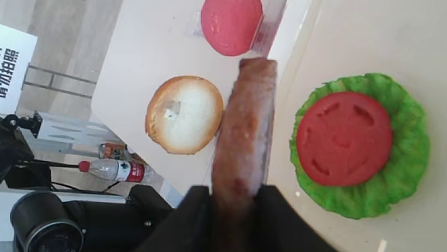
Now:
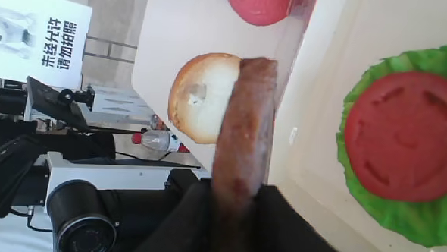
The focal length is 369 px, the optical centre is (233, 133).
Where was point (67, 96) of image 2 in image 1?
[12, 122]
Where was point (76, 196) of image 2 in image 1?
[43, 205]
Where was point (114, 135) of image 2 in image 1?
[51, 168]
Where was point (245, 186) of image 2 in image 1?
moved
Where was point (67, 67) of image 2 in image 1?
[4, 95]
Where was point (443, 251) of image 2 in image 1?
[369, 227]
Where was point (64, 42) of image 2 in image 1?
[4, 69]
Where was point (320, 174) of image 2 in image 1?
[275, 177]
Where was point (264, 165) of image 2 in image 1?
moved
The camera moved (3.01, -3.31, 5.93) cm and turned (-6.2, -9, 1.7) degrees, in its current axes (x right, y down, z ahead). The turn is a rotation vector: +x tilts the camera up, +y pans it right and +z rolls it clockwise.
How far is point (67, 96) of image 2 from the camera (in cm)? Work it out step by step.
In image 1: (12, 122)
Lens distortion: small
With the camera's turn undone = (12, 122) rotated by (6.2, 9, -1.7) degrees = (82, 89)
Disparity in x = 82 - 67 = 15 px
Pixels from centre = 82 - 233 = -151 px
Depth = (focal length · move right - pixels from centre · move ahead) / disparity = (369 · 3.01 - (-151) · 5.93) / 15 = (1110.69 - (-895.43)) / 15 = 2006.12 / 15 = 133.7 cm
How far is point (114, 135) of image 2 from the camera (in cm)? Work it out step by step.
In image 1: (51, 168)
Lens distortion: small
With the camera's turn undone = (51, 168) rotated by (6.2, 9, -1.7) degrees = (120, 131)
Disparity in x = 120 - 114 = 6 px, too small to triangulate
Depth ≈ 260.7 cm
